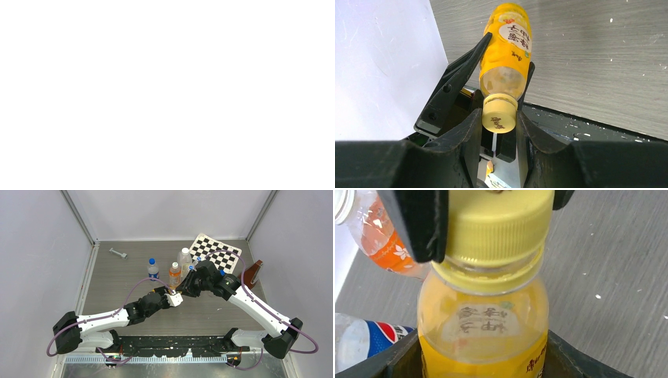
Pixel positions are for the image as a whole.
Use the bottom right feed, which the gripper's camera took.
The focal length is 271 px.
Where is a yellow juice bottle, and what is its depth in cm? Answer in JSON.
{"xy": [482, 357], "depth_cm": 9.2}
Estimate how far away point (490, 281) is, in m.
0.073
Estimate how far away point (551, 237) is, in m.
0.321
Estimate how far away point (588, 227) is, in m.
0.298
